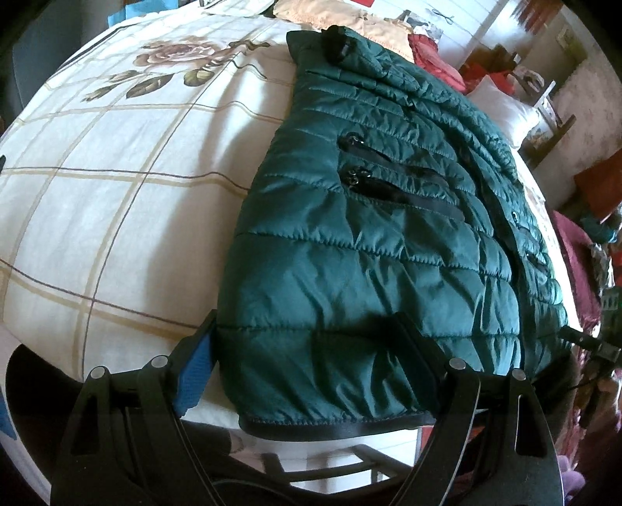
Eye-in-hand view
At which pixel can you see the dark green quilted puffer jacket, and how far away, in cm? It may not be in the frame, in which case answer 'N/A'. 369,233, 13 centimetres
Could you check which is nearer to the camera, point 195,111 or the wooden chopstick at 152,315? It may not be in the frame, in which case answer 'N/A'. N/A
